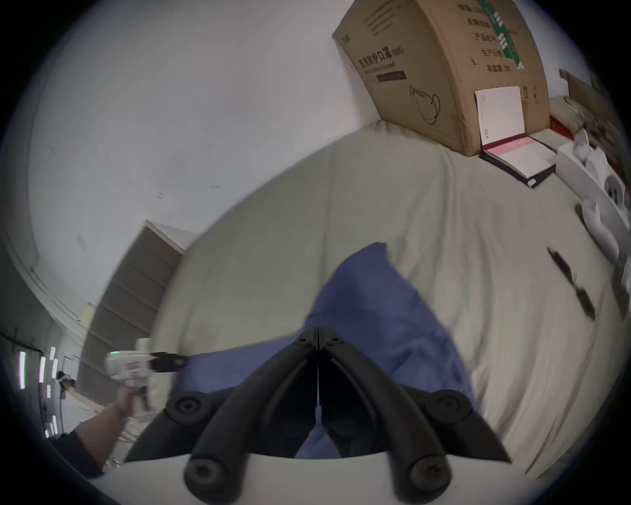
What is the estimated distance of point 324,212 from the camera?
0.442 m

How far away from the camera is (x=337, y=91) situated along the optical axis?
0.644 m

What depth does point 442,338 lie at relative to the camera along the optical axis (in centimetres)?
16.9

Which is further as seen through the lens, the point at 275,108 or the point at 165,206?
the point at 165,206

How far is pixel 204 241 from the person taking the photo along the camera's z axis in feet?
2.907

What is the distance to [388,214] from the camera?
1.091 feet

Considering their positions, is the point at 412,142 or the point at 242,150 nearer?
the point at 412,142

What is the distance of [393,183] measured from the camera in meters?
0.381

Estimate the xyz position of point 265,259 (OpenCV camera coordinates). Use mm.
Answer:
(-125, 16, 450)

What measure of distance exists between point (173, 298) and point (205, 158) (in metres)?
0.715

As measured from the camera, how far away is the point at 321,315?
0.888 ft

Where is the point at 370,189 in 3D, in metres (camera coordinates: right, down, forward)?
(0.129, -0.147, 0.407)

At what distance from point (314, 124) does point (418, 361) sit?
0.945 metres

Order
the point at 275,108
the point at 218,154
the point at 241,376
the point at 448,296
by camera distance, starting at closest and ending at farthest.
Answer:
the point at 448,296 → the point at 241,376 → the point at 275,108 → the point at 218,154

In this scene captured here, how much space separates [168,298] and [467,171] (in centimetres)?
123.3

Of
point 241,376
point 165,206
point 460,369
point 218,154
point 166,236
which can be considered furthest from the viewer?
point 166,236

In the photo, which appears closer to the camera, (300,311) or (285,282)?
(300,311)

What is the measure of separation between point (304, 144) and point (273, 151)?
15.8 centimetres

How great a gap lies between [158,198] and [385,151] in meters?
1.258

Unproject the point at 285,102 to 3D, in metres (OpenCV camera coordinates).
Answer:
(-0.136, -0.683, 0.660)

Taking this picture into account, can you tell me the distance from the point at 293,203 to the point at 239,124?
558mm

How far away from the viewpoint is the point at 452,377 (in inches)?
5.43

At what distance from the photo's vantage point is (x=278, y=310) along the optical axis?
1.070ft
